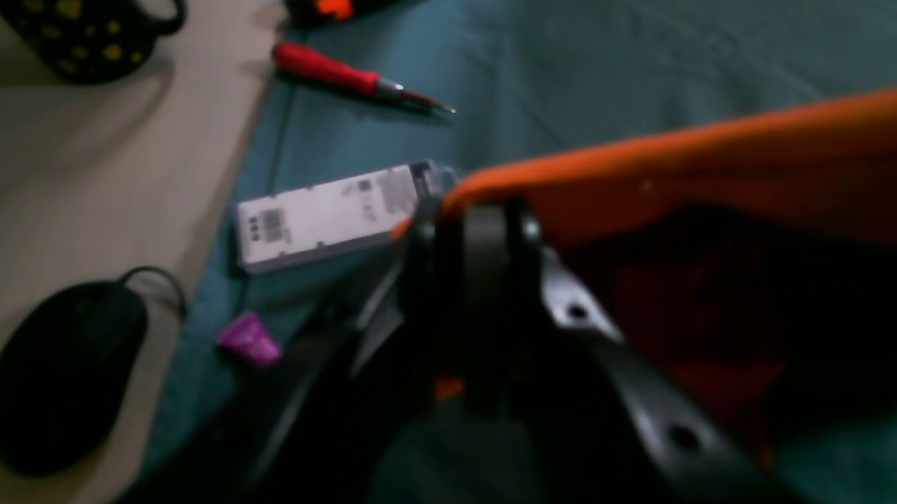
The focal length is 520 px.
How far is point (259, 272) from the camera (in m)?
0.32
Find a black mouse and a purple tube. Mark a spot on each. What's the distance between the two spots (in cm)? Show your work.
Black mouse: at (63, 366), depth ≈ 26.4 cm
Purple tube: at (246, 340), depth ≈ 29.0 cm
Difference in the image plane ≈ 8.4 cm
Depth difference = 29.0 - 26.4 = 2.6 cm
Distance = √(difference in the image plane² + depth difference²) = √(8.4² + 2.6²) = 8.8 cm
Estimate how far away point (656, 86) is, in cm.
36.5
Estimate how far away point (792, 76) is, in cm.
36.6
